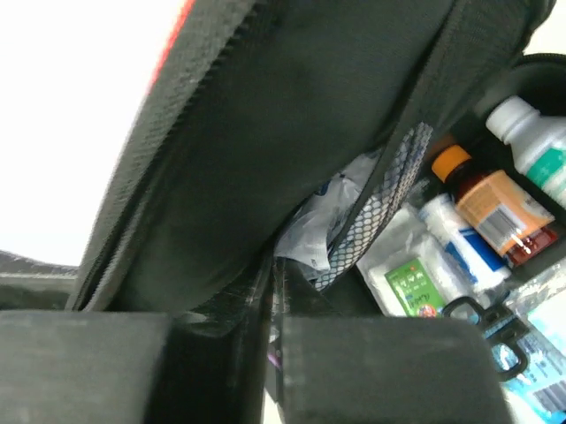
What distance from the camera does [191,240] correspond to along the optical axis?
88mm

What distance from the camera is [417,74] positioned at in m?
0.09

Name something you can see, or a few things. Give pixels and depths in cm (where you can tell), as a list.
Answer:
- white bottle (531, 132): 23.7 cm
- orange cap (451, 162): 27.9 cm
- green-labelled sachet (411, 286): 30.3 cm
- mesh pocket (380, 222)

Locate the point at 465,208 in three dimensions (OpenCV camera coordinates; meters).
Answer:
(0.137, -0.001, 0.268)

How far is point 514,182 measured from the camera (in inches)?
9.90

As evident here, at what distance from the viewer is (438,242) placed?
0.30 m

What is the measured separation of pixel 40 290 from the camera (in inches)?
4.46

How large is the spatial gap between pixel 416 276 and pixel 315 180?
9.37 inches

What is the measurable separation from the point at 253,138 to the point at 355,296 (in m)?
0.31

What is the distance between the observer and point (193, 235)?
0.286ft

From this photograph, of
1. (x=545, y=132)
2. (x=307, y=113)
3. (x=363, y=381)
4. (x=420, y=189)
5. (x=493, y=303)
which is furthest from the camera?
(x=420, y=189)

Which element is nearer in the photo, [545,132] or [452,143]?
[545,132]

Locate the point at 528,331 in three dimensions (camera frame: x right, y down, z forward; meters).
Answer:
(0.174, 0.088, 0.250)

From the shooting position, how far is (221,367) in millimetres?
61

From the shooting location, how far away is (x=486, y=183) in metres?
0.26

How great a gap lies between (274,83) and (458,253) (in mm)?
258

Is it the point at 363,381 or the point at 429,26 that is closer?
the point at 363,381

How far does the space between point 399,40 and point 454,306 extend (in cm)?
25.8
